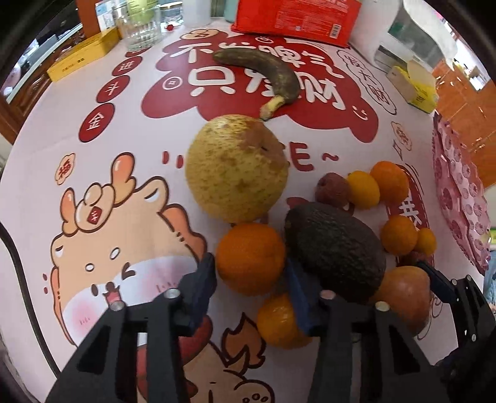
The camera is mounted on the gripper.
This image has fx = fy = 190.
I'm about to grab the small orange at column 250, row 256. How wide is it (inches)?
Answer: 1.5 inches wide.
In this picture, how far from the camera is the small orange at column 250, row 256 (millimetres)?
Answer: I'd estimate 99 millimetres.
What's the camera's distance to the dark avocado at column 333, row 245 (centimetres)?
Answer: Around 9.7 centimetres.
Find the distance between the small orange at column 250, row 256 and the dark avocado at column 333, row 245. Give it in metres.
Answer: About 0.046 metres.
